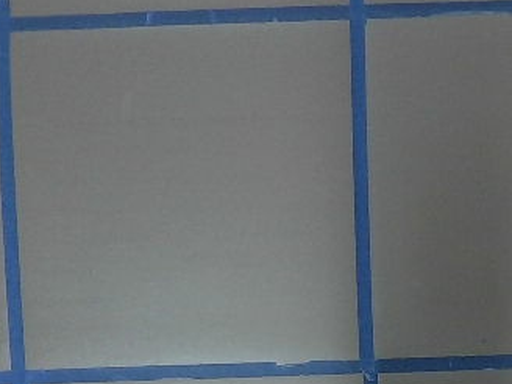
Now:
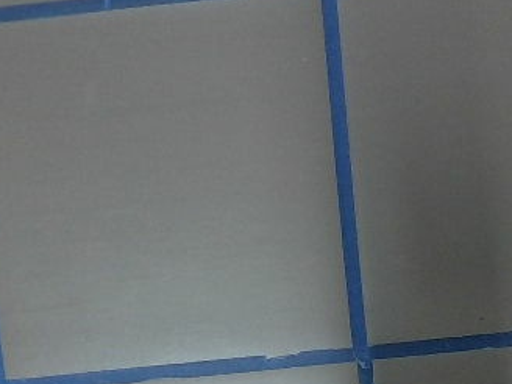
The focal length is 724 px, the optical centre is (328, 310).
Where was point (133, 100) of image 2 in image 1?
[167, 113]
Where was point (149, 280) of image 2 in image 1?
[170, 283]
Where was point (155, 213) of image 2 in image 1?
[180, 220]
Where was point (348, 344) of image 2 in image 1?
[356, 356]
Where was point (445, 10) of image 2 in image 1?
[467, 48]
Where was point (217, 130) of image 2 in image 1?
[245, 146]
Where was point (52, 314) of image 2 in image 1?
[75, 310]
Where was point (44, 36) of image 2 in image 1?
[88, 48]
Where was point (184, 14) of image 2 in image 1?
[222, 36]
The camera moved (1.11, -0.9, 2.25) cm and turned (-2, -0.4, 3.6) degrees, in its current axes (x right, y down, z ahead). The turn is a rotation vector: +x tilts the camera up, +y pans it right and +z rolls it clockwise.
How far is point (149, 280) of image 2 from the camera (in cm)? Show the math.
In image 1: (170, 283)
Lens distortion: small
With the camera's turn undone = (170, 283) rotated by (2, 0.4, -3.6) degrees = (173, 268)
Disparity in x = 173 - 149 = 24 px
Pixels from centre = 173 - 328 = -155 px
Depth = (focal length · move right - pixels from centre · move ahead) / disparity = (724 · 1.11 - (-155) · 2.25) / 24 = (803.64 - (-348.75)) / 24 = 1152.39 / 24 = 48.0 cm
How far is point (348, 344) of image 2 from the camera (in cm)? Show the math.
In image 1: (356, 356)
Lens distortion: small
With the camera's turn undone = (356, 356) rotated by (2, 0.4, -3.6) degrees = (363, 329)
Disparity in x = 363 - 348 = 15 px
Pixels from centre = 363 - 328 = 35 px
Depth = (focal length · move right - pixels from centre · move ahead) / disparity = (724 · 1.11 - 35 · 2.25) / 15 = (803.64 - 78.75) / 15 = 724.89 / 15 = 48.3 cm
